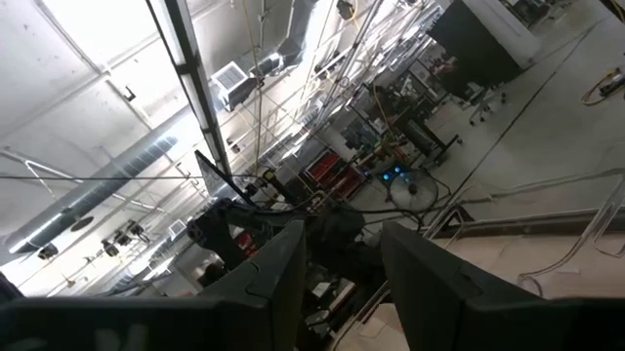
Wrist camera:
Pixel <197, 102> lies at roughly 2.83 m from the camera.
Measured from the camera, the closer of pixel <599, 161> and pixel <103, 116> is pixel <599, 161>.
Taking depth into account, pixel <53, 173> and pixel <599, 161> are 4.47 m apart.
The range from the camera to pixel <53, 173> is 2.99 m.
As the crow flies, pixel <374, 285> to pixel <369, 67> is 4.63 m.
The depth gap between pixel <374, 285> and the farther pixel <369, 67> is 4.18 m.
From the lens, pixel <69, 169> is about 3.12 m away.
Pixel <69, 169> and pixel <197, 102> sit about 1.53 m from each other.
